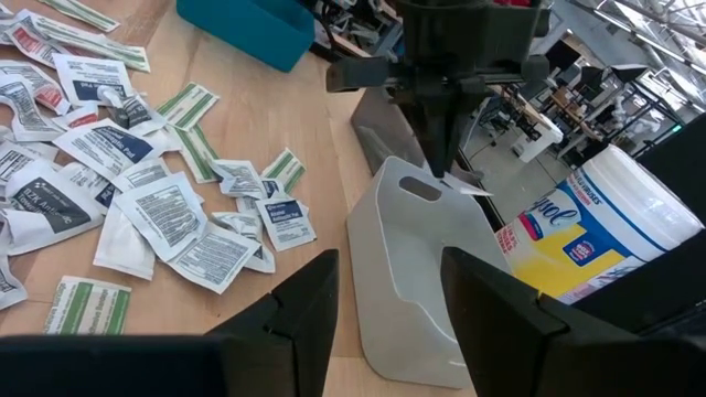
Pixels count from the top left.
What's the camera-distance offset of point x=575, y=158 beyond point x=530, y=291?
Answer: 3.823 metres
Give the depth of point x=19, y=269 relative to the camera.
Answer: 0.192 metres
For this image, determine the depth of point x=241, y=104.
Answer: 0.421 metres
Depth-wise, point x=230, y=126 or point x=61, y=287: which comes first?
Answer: Point x=61, y=287
